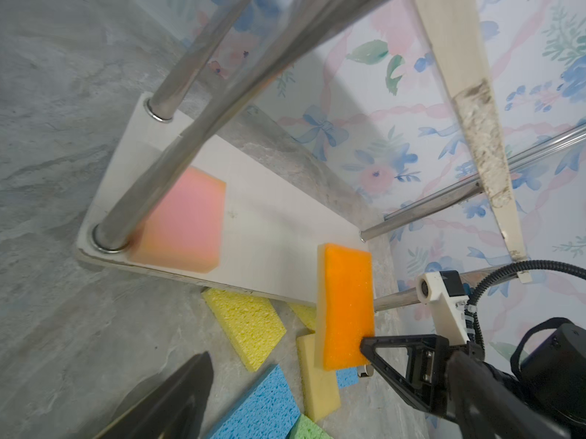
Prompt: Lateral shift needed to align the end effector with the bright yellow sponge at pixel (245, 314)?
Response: left: 11.7 centimetres

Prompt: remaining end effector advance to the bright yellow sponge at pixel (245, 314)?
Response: 19.0 centimetres

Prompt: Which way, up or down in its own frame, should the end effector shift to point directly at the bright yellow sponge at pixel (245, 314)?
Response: down

